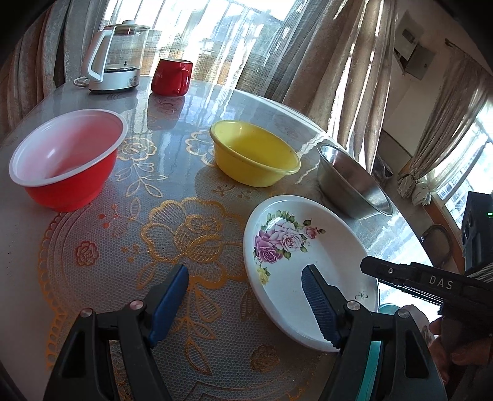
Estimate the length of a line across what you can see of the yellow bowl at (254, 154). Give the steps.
Actual size: about 9.6 cm
Opposite edges: (212, 139), (296, 173)
Size in the image = sqrt((296 - 212)^2 + (173 - 139)^2) = 91 px
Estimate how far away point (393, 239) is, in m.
0.307
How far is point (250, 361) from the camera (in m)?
0.098
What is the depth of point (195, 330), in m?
0.101
